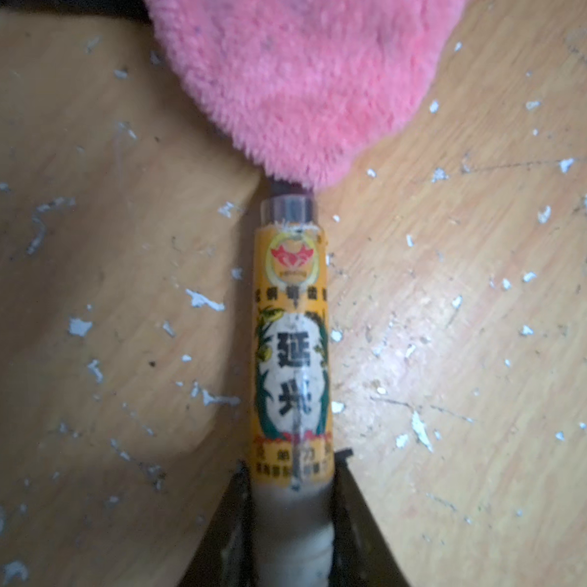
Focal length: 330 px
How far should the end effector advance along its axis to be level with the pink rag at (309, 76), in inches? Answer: 1.5
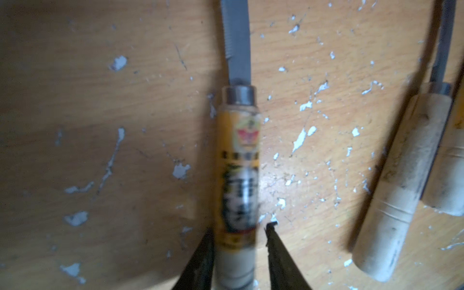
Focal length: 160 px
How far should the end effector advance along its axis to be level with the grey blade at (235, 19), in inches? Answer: 1.0
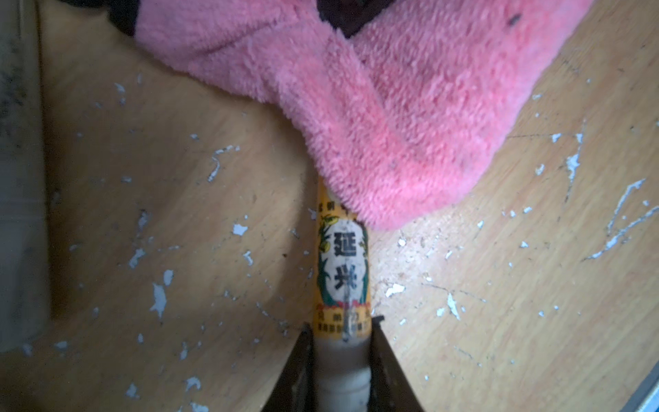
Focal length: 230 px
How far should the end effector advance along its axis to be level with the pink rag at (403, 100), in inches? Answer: 1.3
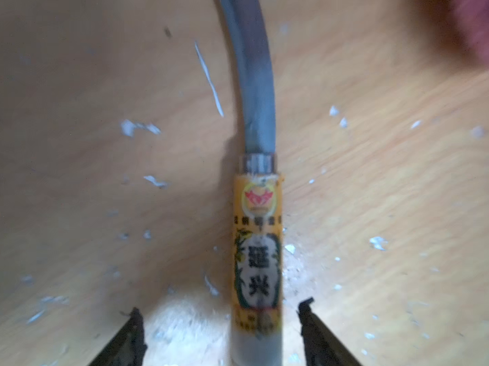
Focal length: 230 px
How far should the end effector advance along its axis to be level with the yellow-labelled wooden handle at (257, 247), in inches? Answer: 0.4
